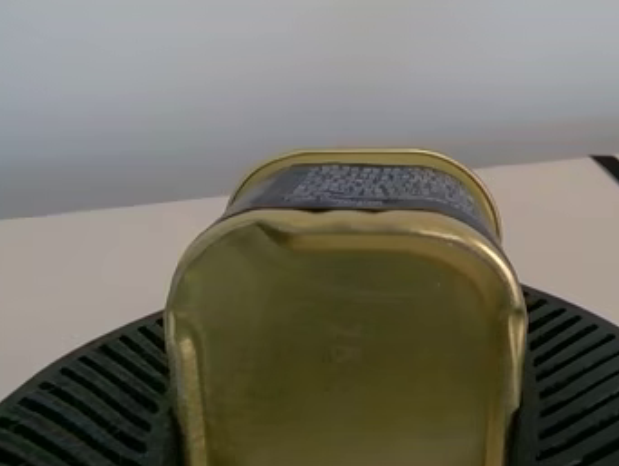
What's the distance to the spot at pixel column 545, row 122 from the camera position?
21.5 in.
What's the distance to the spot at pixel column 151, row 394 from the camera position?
4.1 in.
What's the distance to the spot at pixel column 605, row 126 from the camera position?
22.9 in.
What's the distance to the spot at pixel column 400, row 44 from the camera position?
17.3 in.
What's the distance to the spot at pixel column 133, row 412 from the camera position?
4.0 in.
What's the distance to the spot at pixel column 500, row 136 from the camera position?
21.0 in.
